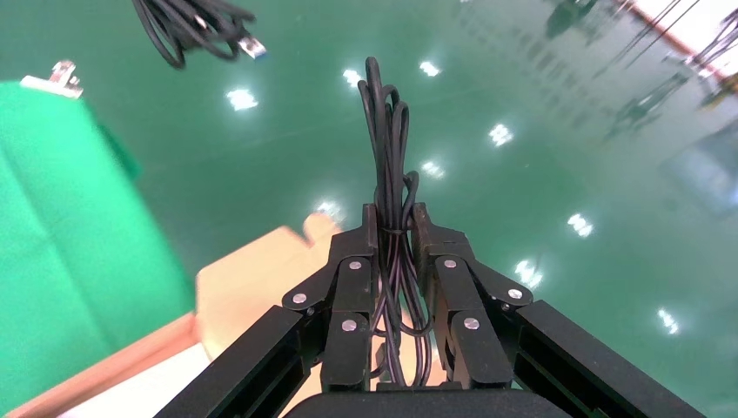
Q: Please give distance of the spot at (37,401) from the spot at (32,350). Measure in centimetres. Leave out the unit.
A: 6.8
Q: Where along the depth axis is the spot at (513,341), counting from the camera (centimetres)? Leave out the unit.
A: 9.6
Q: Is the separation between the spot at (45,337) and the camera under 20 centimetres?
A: Nope
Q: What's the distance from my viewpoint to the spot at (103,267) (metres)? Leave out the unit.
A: 0.479
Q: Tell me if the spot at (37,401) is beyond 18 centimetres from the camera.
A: Yep
